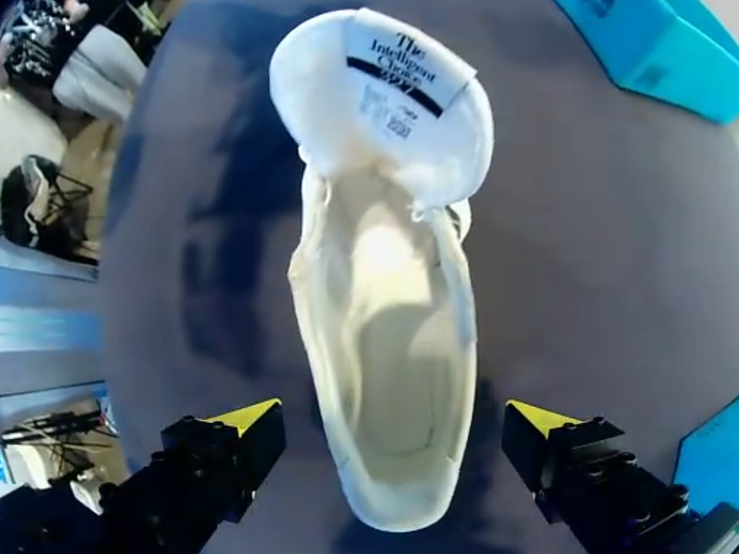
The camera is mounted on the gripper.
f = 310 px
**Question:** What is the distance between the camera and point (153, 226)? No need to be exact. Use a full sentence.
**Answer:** The distance between the lens and point (153, 226) is 0.26 metres.

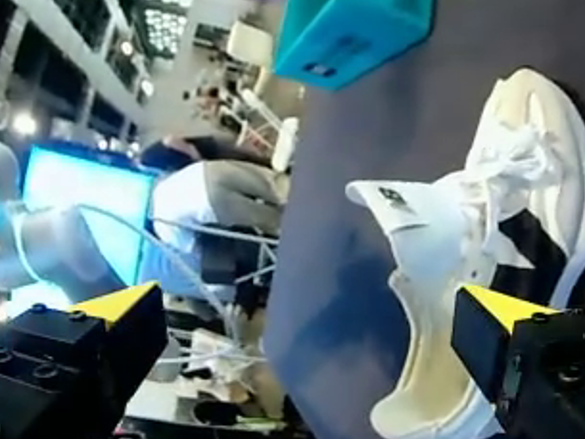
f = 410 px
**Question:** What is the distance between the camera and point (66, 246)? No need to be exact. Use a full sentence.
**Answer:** The distance between the lens and point (66, 246) is 0.47 metres.

